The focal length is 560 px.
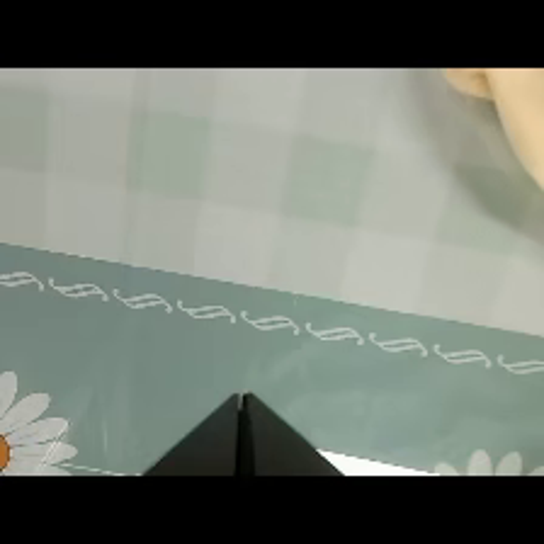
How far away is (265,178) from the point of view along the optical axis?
0.930 feet

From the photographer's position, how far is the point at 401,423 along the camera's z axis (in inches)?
13.05

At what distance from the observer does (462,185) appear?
0.28m

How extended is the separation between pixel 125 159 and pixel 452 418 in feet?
0.78

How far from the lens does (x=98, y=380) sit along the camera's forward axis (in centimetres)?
33.3

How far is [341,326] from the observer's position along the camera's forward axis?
1.022 feet

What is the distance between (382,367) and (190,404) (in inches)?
4.54

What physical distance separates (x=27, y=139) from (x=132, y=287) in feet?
0.30

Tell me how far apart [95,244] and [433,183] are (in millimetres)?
179

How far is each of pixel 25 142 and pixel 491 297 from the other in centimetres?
25.7

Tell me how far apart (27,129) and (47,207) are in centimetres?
4.0

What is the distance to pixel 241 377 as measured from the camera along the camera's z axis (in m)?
0.33

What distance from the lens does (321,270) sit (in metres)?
0.30

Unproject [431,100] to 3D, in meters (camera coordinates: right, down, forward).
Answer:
(0.093, -0.096, 0.266)

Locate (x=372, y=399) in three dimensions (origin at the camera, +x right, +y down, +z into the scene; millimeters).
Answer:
(80, 57, 327)

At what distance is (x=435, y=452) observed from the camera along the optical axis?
336mm

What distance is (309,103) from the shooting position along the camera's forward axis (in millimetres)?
269

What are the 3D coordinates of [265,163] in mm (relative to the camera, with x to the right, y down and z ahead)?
(15, -70, 281)
